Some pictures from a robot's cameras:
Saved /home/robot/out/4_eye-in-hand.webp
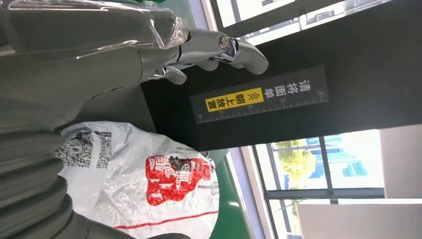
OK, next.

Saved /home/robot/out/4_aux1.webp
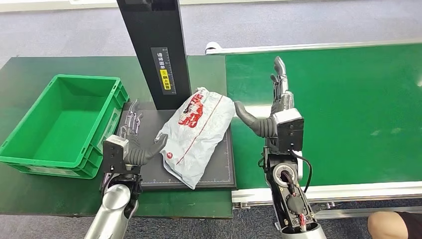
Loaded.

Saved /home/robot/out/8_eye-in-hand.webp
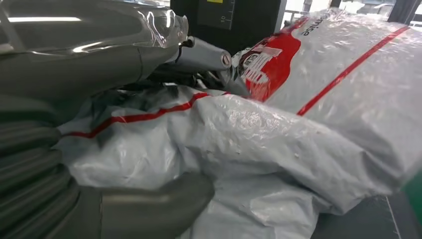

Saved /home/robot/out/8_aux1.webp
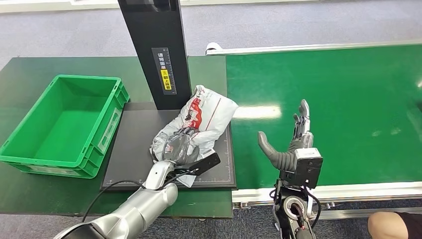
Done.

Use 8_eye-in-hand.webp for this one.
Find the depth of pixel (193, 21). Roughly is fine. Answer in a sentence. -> The camera sees pixel (193, 21) at a depth of 28 cm.
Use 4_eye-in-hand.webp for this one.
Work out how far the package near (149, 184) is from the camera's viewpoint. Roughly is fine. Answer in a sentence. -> The package near (149, 184) has a depth from the camera of 28 cm.
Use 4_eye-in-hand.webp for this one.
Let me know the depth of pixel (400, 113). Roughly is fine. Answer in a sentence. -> From the lens, pixel (400, 113) is about 25 cm away.
